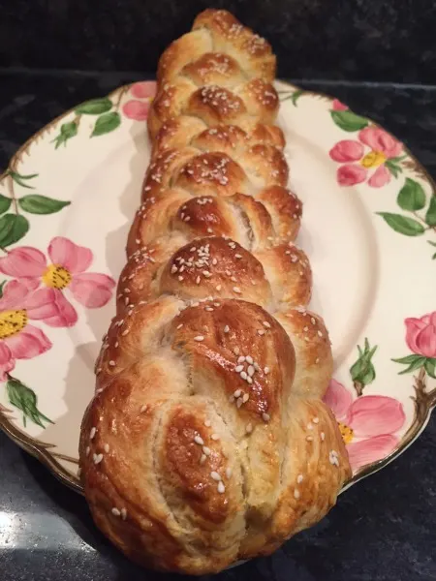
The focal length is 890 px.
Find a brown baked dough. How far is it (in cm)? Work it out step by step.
Location: (212, 331)
Opposite edges: (204, 571), (224, 14)
Span in the image = √((224 - 204)² + (571 - 14)²) = 557 px
Real span ≈ 30.0 cm
Depth = focal length · real span / span in the image = 890 · 30.0 / 557 = 47.9 cm
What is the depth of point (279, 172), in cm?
62.1
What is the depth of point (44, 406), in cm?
53.0
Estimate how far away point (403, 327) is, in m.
0.575
